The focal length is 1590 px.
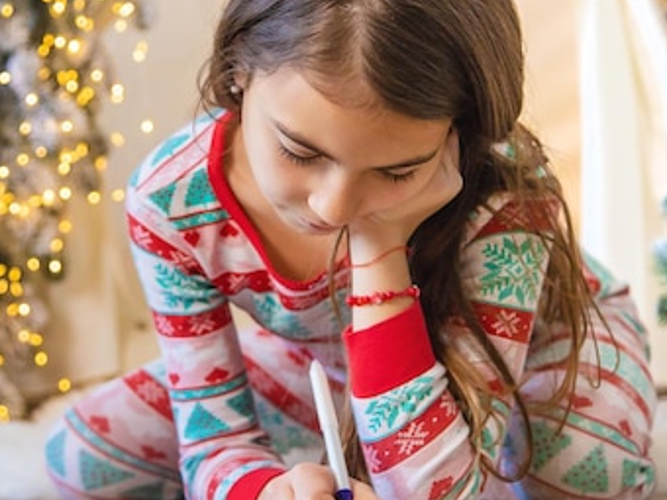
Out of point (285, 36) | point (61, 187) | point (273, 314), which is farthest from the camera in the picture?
point (61, 187)

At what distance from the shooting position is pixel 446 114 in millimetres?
1037

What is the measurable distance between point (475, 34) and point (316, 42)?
0.11m

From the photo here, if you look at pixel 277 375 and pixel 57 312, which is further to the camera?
pixel 57 312

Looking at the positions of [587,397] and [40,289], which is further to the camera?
[40,289]

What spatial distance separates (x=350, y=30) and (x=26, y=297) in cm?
158

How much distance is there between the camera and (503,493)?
1574 millimetres

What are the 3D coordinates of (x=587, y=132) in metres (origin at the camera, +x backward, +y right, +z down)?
(-2.67, 0.43, -0.20)

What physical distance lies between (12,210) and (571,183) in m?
1.09

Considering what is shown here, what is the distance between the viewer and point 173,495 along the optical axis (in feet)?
5.00

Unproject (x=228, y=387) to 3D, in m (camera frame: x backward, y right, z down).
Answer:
(-1.26, -0.08, 0.11)

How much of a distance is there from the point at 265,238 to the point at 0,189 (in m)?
1.25

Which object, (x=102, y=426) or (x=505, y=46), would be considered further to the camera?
(x=102, y=426)

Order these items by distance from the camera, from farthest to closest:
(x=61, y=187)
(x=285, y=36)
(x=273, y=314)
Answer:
1. (x=61, y=187)
2. (x=273, y=314)
3. (x=285, y=36)

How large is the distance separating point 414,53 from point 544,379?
1.40ft

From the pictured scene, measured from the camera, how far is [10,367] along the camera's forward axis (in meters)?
2.49

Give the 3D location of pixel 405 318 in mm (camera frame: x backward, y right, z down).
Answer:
(-1141, 51, 49)

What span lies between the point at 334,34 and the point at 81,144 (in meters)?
1.49

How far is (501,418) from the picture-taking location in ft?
3.92

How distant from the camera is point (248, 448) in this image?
1.25 metres

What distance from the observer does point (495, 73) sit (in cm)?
105

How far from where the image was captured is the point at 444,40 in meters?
1.02

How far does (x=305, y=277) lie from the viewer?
1263 mm
